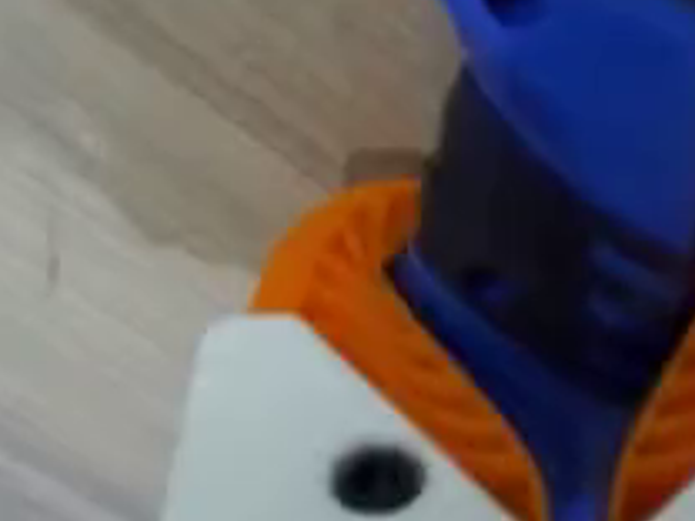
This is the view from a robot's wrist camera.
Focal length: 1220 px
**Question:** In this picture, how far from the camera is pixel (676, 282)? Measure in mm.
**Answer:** 169 millimetres

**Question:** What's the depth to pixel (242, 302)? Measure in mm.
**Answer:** 220 millimetres

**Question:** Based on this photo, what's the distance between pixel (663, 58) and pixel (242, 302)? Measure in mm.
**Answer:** 91 millimetres

